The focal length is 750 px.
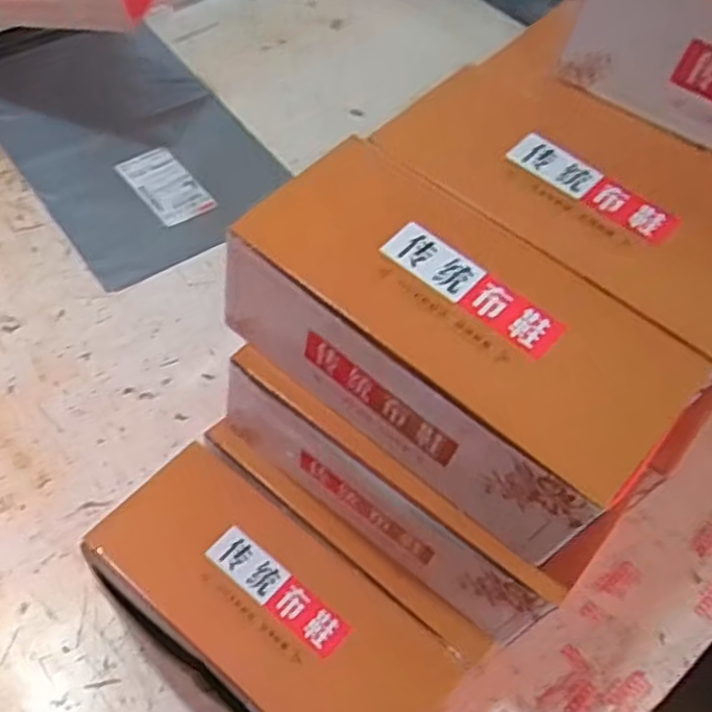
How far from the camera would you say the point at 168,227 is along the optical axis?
3.124ft

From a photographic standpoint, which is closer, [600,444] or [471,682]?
[600,444]

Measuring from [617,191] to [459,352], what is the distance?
19.9cm

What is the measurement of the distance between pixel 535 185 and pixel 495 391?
0.632 feet

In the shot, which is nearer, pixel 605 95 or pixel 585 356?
pixel 585 356

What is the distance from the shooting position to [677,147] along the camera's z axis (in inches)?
26.44

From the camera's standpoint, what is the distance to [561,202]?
58.3cm

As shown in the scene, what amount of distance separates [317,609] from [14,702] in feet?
0.912

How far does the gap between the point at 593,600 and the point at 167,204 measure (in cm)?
67.4

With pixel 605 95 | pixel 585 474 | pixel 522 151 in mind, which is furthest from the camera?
pixel 605 95

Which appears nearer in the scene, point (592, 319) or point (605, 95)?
point (592, 319)

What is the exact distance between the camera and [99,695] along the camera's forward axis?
1.972 ft

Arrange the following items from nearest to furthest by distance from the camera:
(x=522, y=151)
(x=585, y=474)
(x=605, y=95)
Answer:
1. (x=585, y=474)
2. (x=522, y=151)
3. (x=605, y=95)

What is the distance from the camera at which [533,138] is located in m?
0.619

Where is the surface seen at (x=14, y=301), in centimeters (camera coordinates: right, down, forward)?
(-39.6, -6.3, 83.0)

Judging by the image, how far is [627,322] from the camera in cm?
51.5

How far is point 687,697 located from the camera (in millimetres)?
1540

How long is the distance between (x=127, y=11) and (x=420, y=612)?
719mm

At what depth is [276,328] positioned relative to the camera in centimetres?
55.0

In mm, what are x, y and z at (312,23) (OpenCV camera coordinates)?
(-78, -512, 1251)

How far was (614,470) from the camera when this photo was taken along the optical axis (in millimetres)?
467

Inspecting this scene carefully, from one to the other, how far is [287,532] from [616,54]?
453 mm

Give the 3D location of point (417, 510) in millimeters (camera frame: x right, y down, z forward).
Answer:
(42, 113, 546)
